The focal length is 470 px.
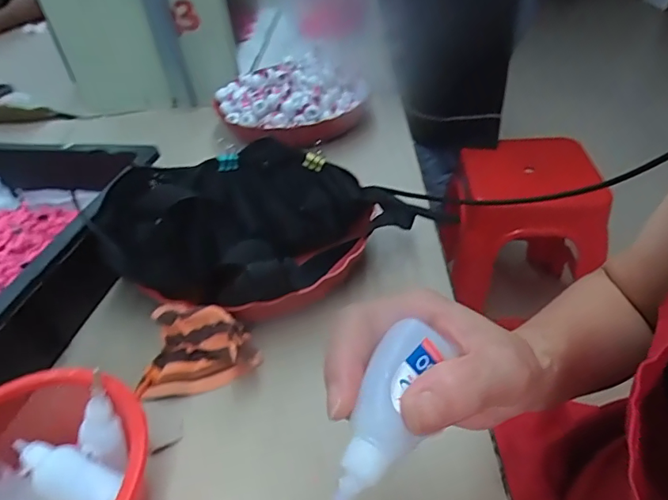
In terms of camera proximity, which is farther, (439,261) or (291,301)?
(439,261)

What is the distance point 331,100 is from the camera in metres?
0.68

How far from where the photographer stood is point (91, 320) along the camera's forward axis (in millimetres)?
441

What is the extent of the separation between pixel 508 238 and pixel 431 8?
0.48m

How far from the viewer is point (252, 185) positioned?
449 mm

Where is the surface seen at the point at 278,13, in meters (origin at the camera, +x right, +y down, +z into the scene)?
(-0.156, -0.661, 1.303)

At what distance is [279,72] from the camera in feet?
2.28

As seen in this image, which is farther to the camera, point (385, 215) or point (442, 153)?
point (442, 153)

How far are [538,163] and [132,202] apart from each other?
897 millimetres

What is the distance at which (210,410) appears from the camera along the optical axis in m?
0.37

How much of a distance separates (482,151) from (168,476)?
3.217 ft

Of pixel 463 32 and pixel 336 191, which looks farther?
pixel 463 32

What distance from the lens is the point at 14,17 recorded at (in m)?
1.28

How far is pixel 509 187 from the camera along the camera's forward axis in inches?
39.75

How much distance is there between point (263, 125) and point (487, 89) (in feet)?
2.27

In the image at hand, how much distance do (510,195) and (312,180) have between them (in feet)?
2.19

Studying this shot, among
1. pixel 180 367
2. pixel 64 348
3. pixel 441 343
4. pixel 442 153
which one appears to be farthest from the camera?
pixel 442 153

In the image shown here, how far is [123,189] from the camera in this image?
401 mm

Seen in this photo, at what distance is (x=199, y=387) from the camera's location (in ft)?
1.26

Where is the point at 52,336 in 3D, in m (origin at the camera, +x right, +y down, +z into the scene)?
(-0.254, 0.078, 0.419)

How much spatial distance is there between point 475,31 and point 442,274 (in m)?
0.74

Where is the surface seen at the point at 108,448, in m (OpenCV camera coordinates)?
(-0.150, 0.132, 0.310)

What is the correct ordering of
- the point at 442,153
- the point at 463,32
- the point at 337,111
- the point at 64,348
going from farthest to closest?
the point at 442,153, the point at 463,32, the point at 337,111, the point at 64,348
